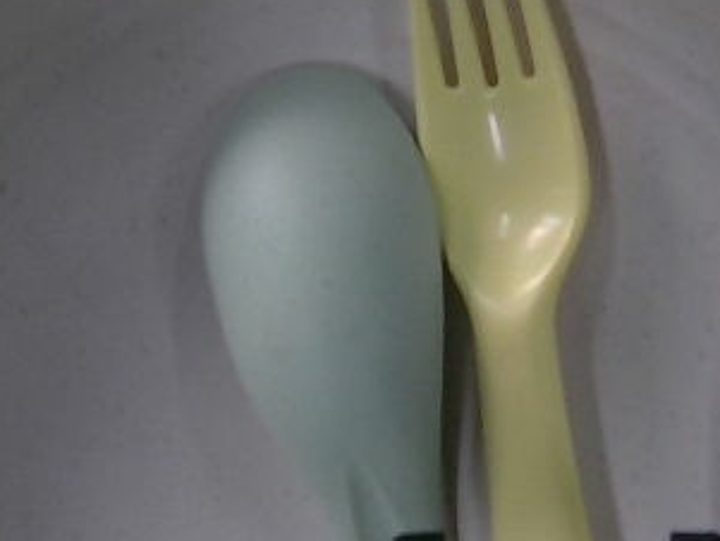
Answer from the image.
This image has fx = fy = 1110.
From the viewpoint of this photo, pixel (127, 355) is 18.5 cm away.
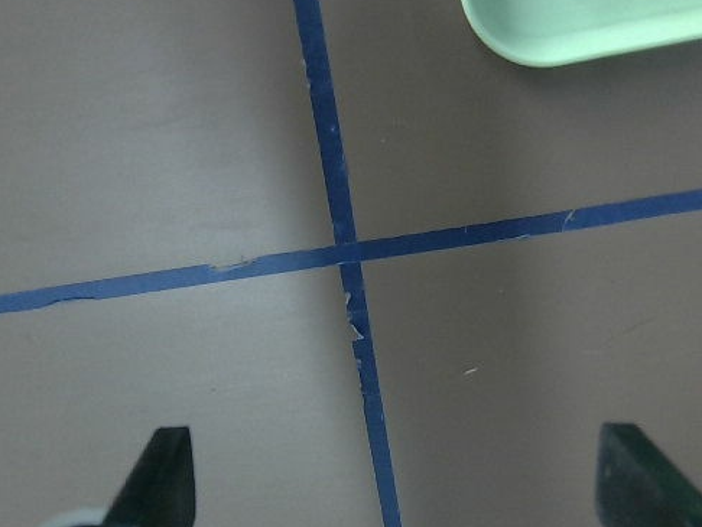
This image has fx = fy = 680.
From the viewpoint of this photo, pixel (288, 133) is 28.6 cm away.
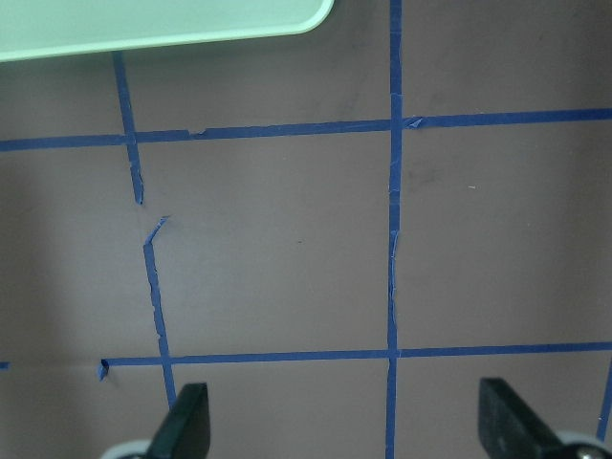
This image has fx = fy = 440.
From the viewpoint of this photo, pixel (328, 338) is 46.8 cm away.
